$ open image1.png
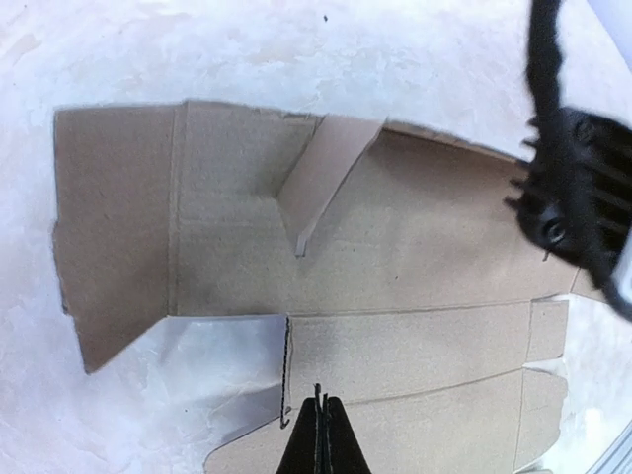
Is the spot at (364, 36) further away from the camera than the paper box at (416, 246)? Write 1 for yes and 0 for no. 1
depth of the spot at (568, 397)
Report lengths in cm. It's about 21.9 cm away.
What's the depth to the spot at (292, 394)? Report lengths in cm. Estimated at 17.8 cm.
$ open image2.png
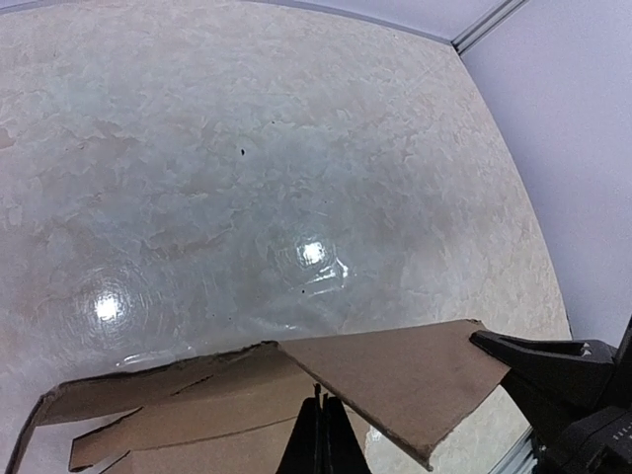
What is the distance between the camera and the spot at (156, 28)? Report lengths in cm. Depth: 31.8 cm.
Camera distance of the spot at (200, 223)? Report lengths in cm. Close to 28.5 cm.
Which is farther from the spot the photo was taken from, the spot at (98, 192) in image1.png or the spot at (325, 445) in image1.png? The spot at (98, 192) in image1.png lies farther out.
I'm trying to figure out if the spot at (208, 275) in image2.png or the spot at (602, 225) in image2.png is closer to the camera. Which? I'd say the spot at (208, 275) in image2.png.
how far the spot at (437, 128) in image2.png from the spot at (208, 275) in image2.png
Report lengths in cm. Around 40.3 cm.
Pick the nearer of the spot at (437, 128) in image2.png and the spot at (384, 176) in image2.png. I'd say the spot at (384, 176) in image2.png.
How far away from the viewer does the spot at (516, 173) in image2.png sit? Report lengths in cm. I'd say 58.9 cm.
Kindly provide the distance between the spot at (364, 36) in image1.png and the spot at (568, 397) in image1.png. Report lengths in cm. 33.8 cm or so.
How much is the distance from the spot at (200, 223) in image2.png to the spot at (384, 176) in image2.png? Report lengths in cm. I'd say 22.3 cm.
